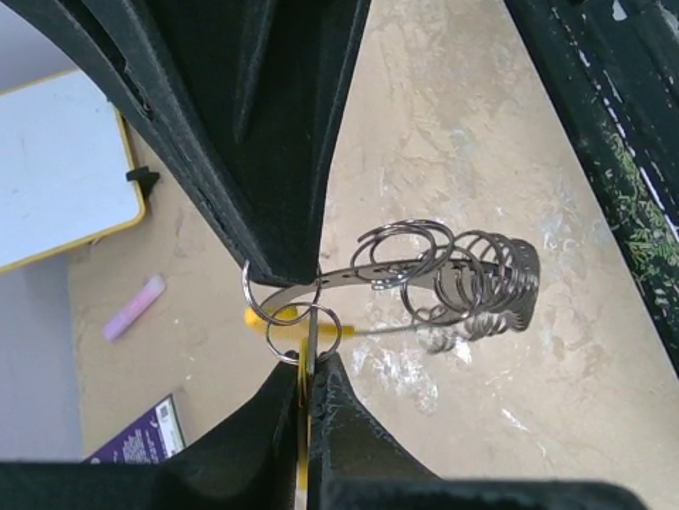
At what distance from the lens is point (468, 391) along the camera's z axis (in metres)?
0.447

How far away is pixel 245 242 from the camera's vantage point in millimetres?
128

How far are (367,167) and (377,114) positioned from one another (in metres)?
0.055

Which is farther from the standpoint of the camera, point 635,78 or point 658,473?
point 635,78

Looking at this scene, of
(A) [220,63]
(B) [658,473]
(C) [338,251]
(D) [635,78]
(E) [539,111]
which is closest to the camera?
(A) [220,63]

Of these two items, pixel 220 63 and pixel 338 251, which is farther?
pixel 338 251

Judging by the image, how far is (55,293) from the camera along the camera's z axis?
81.2 centimetres

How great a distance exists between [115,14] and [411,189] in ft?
1.358

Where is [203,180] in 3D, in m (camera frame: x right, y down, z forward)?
(-0.031, -0.017, 0.125)

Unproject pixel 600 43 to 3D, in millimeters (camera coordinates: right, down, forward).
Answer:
(205, -166, 435)

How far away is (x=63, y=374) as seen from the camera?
768 millimetres

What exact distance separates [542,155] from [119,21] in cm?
39.5

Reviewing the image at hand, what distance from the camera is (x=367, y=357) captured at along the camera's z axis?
1.662 feet

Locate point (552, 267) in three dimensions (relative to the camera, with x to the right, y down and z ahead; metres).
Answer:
(0.166, 0.010, 0.428)

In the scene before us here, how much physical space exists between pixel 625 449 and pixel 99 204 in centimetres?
63.6

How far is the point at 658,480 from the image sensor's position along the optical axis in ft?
1.187

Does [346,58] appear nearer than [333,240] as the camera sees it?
Yes

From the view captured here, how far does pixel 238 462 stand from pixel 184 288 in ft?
2.023

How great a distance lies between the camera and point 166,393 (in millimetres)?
656

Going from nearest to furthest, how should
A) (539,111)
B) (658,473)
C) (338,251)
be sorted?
(658,473)
(539,111)
(338,251)

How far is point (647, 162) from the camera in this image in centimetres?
40.1

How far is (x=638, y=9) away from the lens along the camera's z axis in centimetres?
42.0

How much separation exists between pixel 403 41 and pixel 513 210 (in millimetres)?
212
